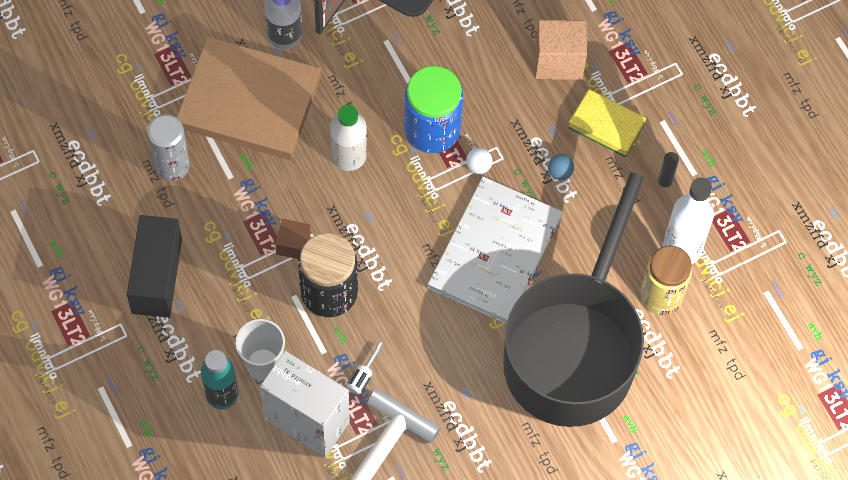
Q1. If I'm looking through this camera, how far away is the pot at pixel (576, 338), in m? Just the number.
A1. 3.61

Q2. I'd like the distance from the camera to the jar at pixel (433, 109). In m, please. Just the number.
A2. 3.60

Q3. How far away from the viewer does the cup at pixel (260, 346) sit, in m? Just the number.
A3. 3.59

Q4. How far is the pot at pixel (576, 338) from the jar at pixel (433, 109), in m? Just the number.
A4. 0.40

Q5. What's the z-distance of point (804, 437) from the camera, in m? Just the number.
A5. 3.57

